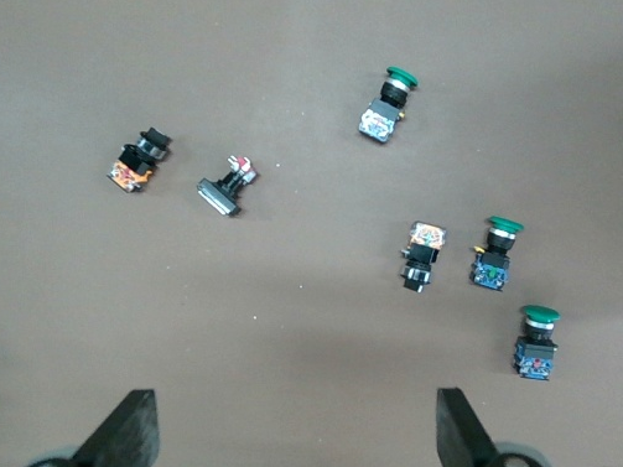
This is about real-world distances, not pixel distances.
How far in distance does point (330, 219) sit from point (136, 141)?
24.0cm

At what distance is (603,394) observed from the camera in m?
0.537

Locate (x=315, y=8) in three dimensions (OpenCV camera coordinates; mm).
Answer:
(4, -256, 542)

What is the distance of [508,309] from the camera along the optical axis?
54.2 cm

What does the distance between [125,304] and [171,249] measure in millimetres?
91

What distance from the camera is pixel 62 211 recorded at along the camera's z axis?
0.594 m

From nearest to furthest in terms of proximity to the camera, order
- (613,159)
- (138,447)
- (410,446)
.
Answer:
(138,447), (613,159), (410,446)

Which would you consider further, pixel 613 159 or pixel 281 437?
pixel 281 437

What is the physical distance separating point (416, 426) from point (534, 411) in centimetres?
13.8

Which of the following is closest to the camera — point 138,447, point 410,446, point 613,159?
point 138,447

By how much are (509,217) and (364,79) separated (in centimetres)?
22.7

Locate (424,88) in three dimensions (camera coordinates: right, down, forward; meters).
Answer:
(0.127, -0.163, 0.535)

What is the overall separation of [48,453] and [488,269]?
0.592 metres

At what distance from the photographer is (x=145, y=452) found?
0.471ft

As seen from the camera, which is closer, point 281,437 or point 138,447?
point 138,447

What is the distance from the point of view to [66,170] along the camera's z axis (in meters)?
0.589

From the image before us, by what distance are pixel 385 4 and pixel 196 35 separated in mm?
220

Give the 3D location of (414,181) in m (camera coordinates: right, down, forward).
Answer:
(0.118, -0.059, 0.544)

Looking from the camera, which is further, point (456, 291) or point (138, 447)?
point (456, 291)

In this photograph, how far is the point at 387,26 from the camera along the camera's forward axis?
1.753 feet

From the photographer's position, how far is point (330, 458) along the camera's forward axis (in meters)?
0.580

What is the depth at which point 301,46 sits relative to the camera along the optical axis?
547 mm

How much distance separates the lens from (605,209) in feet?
1.713
